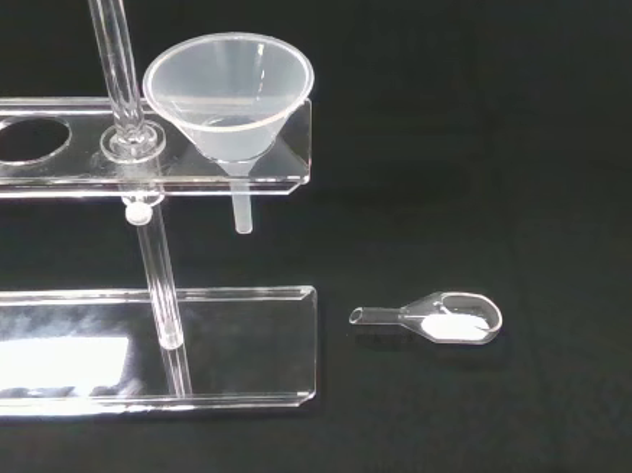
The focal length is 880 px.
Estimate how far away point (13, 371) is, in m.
0.589
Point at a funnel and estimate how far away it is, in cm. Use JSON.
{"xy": [228, 101], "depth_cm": 50.3}
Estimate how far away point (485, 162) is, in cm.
76.7
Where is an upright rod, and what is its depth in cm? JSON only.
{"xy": [114, 51], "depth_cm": 44.9}
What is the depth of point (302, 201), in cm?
72.3
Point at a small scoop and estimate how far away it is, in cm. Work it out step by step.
Position in the image: (442, 317)
Edge pixels: (351, 313), (501, 320)
Apparent size = √((501 - 351)² + (320 - 313)²) = 150 px
Physical size ≈ 10.5 cm
Distance from the camera = focal length · physical size / apparent size = 880 · 10.5 / 150 = 61.6 cm
